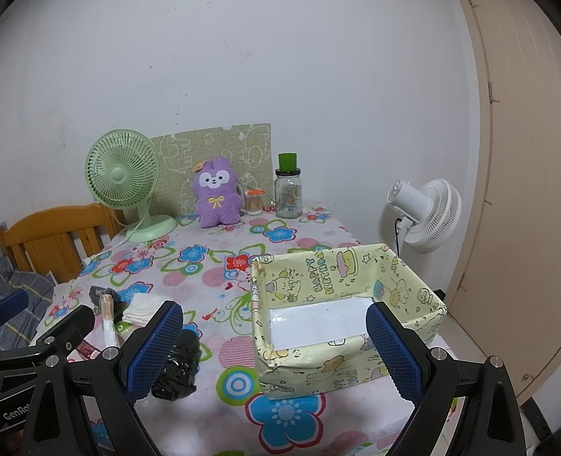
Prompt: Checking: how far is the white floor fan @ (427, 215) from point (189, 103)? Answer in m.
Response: 0.873 m

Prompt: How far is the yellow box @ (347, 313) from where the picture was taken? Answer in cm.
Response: 31.7 cm

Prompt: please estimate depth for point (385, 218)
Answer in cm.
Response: 91.2 cm

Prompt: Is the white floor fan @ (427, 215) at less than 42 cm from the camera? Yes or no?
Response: no

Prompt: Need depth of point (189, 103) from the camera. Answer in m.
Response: 0.634 m

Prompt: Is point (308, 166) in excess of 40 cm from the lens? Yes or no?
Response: yes

